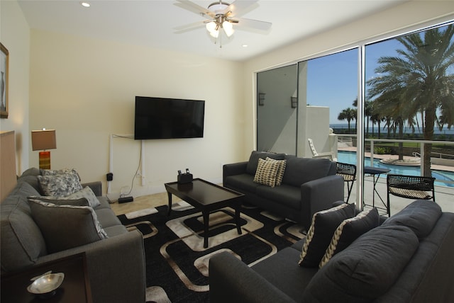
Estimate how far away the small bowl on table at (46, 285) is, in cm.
101.8
